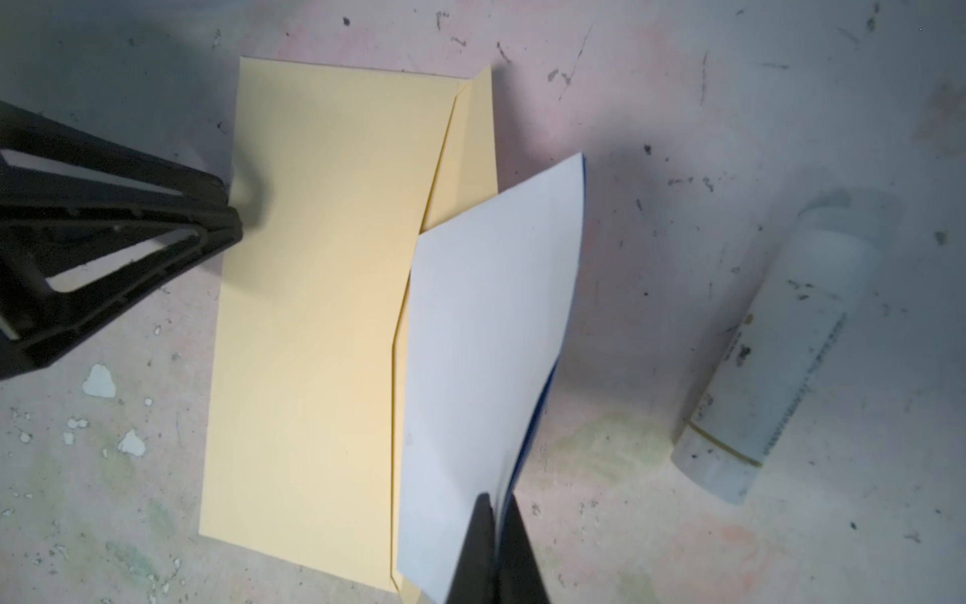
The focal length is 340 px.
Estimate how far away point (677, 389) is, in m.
0.139
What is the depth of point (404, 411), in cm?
13.7
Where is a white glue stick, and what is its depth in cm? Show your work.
Pixel: (823, 267)
Endpoints: (699, 484), (869, 191)
Size in pixels = √((869 − 699)² + (484 − 191)²) = 339 px
True size ≈ 12.0 cm
Depth = focal length × true size ÷ size in pixels = 340 × 12.0 ÷ 339 = 12.0 cm
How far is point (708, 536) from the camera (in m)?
0.141
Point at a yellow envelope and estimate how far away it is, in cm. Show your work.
Pixel: (364, 156)
Endpoints: (328, 572), (373, 70)
Size in pixels = √((373 − 328)² + (572 − 70)²) = 504 px
True size ≈ 22.1 cm
Depth = focal length × true size ÷ size in pixels = 340 × 22.1 ÷ 504 = 14.9 cm
